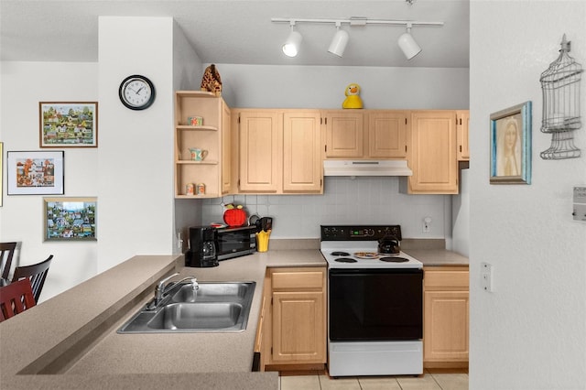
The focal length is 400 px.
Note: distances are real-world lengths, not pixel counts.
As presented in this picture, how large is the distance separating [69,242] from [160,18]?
7.05 feet

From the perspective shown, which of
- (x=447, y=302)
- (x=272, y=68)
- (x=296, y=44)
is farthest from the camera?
(x=272, y=68)

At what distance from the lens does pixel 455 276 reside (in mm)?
3102

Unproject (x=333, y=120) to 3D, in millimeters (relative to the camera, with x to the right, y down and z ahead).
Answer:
(346, -633, 3379)

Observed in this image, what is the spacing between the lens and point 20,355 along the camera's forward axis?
1193 mm

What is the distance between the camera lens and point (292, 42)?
261cm

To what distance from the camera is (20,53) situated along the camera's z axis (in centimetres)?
333

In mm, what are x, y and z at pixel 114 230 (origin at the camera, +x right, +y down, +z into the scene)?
(-1195, 237, 2672)

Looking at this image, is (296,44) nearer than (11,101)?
Yes

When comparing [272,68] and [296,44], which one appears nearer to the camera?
[296,44]

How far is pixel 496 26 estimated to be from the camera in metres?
1.52

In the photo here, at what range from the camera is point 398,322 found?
302 centimetres

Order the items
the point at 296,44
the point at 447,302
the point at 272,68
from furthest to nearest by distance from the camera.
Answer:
1. the point at 272,68
2. the point at 447,302
3. the point at 296,44

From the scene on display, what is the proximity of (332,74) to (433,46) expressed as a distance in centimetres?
91

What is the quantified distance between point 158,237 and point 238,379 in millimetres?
1783

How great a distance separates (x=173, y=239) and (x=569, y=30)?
2389 millimetres

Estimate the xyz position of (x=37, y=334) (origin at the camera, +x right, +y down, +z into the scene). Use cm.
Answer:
(-87, 48, 135)

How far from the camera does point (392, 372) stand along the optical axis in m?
3.02

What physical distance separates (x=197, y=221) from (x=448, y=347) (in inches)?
90.3

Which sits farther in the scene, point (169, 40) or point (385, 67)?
point (385, 67)

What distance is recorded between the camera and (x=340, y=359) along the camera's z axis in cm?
301

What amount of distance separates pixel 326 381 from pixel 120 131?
2326mm

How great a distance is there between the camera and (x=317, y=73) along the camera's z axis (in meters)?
3.66
